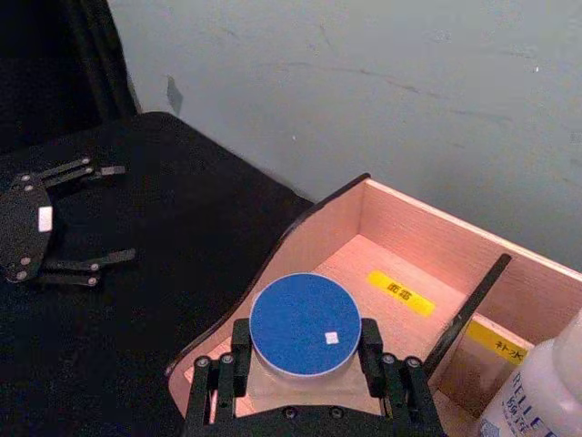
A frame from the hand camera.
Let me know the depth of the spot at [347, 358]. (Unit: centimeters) About 14 centimeters.
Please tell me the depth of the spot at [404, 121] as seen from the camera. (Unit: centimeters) About 32 centimeters.
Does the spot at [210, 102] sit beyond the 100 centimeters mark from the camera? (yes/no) No.
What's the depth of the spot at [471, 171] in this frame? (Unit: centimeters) About 29 centimeters.
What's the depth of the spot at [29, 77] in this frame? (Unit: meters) About 0.68 meters.
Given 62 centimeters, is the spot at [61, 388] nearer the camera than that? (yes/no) Yes.
